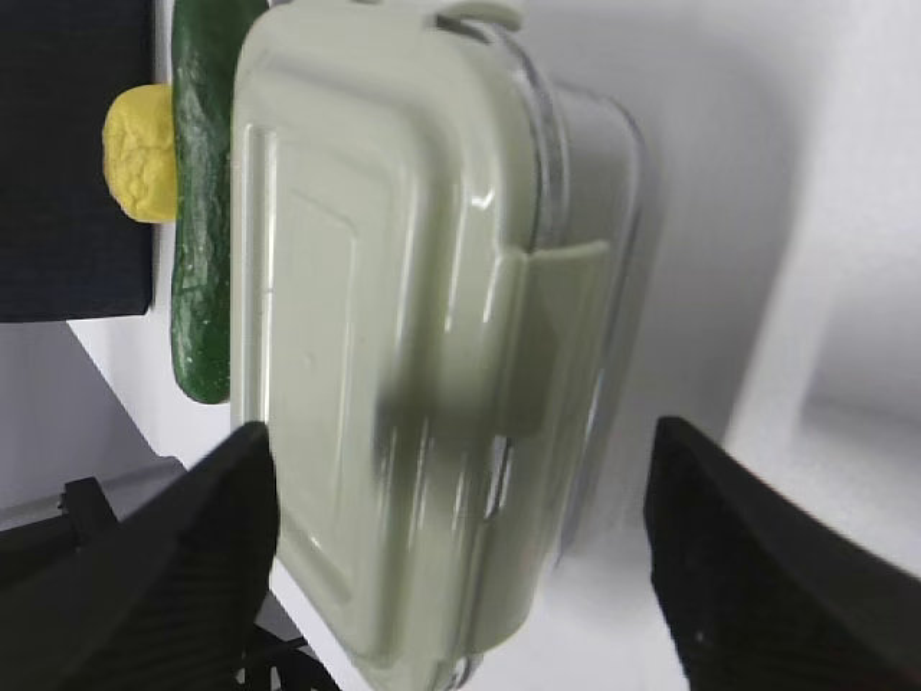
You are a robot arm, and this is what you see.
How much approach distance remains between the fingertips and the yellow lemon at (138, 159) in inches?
8.5
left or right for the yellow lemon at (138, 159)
left
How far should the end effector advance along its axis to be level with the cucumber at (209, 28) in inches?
6.5
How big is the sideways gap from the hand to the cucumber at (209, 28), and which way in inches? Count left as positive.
3.2
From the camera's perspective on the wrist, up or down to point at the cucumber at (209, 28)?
up
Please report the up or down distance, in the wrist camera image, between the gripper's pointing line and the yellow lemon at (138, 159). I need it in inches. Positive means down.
-0.3
